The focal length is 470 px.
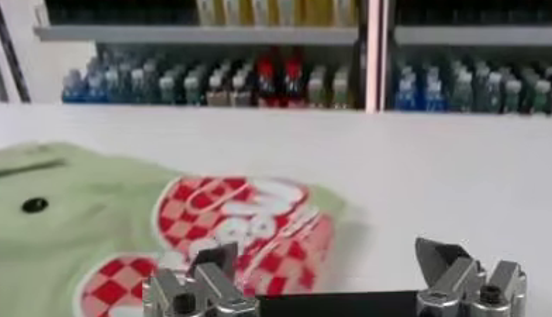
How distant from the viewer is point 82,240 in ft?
1.026

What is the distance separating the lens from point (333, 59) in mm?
1478

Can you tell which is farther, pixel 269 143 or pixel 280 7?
pixel 280 7

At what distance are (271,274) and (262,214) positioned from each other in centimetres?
5.1

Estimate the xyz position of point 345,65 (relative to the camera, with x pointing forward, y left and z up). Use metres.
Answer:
(1.446, -0.219, 0.287)

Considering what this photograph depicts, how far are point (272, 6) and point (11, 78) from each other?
1505mm

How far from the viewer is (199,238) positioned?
0.991 ft

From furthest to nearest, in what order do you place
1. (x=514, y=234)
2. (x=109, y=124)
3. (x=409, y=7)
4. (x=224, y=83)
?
(x=224, y=83)
(x=409, y=7)
(x=109, y=124)
(x=514, y=234)

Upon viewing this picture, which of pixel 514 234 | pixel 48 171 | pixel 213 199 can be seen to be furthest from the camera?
pixel 48 171

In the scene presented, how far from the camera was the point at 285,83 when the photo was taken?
134.8 centimetres

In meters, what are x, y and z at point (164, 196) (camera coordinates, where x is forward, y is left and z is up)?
(0.342, 0.078, -0.027)

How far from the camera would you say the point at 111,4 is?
1353 mm

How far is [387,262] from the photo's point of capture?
0.880ft

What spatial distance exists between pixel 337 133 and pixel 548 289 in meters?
0.245

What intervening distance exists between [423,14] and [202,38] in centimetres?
59.4

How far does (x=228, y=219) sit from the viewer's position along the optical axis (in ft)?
1.024

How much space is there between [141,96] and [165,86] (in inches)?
3.25

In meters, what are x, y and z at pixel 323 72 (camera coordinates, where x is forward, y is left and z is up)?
(1.392, -0.144, 0.253)

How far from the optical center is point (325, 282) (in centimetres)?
26.1

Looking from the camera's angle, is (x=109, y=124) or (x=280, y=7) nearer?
(x=109, y=124)

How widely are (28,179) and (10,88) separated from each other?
212.6 cm

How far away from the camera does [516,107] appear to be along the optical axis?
4.047 ft

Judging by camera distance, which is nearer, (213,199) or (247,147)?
(213,199)
